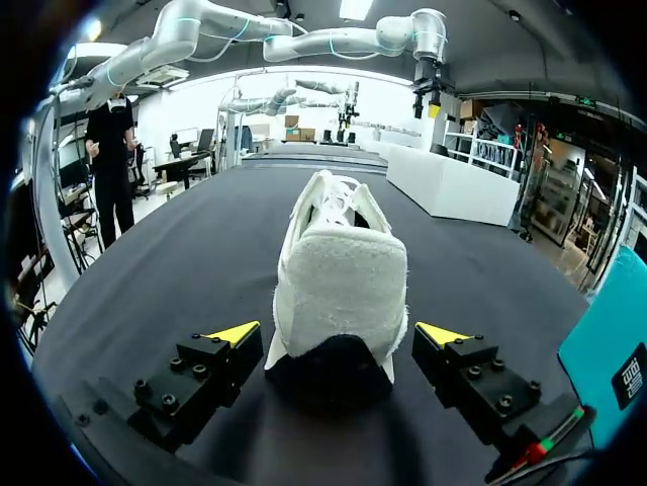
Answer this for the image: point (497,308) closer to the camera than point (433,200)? yes
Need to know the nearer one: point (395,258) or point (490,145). point (395,258)
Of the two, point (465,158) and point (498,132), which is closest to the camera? point (498,132)
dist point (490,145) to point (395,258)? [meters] 3.96 m
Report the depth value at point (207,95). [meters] 3.25 m
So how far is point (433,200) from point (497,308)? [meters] 0.31 m
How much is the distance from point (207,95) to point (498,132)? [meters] 5.93 m
